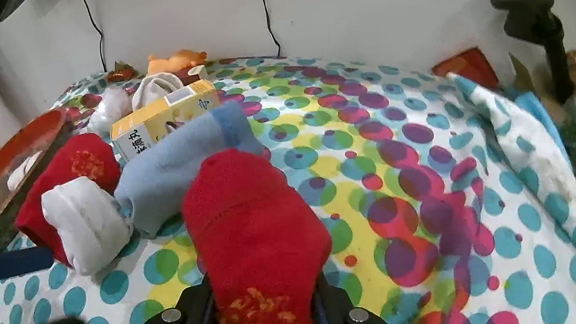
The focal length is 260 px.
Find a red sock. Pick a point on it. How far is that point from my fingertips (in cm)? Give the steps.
Where the fingertips would meet: pixel (266, 271), depth: about 12.9 cm
Red sock: pixel (263, 245), depth: about 9.4 cm
Ahead = object depth - fingertip depth = 9.4 - 12.9 = -3.5 cm
Right of the fingertips: about -0.1 cm
Down from the fingertips: about -2.0 cm
Straight-line distance = sqrt(ahead^2 + right^2 + down^2) = sqrt((-3.5)^2 + (-0.1)^2 + (-2.0)^2) = 4.0 cm
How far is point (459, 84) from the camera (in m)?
0.170
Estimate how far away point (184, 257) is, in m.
0.149
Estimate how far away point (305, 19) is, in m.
0.266
